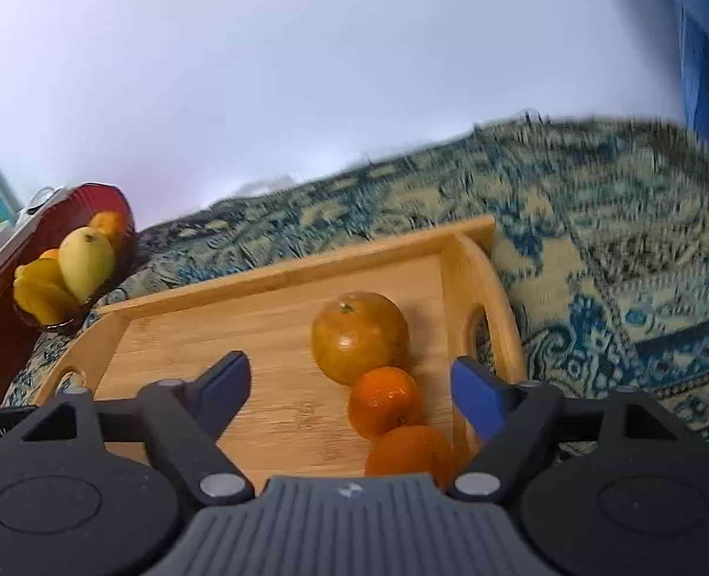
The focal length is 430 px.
Prompt: Guess how far the big orange at pixel x=360, y=336 is from the lens. (Unit: m)
Response: 0.220 m

Prompt: Guess how far the surface at x=212, y=208 is from the lens. (Unit: m)
Response: 0.571 m

Prompt: Guess how far the surface at x=23, y=360 is from the lens. (Unit: m)
Response: 0.506 m

Prompt: Guess how far the surface at x=361, y=395 is from the lens. (Unit: m)
Response: 0.204 m

